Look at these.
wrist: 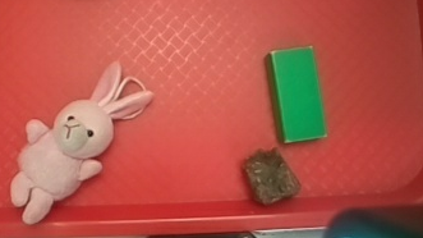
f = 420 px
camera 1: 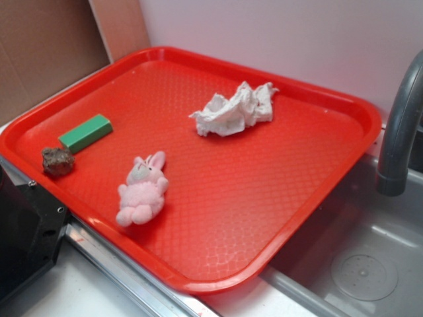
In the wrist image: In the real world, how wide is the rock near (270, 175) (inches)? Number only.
1.1
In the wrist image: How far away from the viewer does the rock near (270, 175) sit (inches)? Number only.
10.4
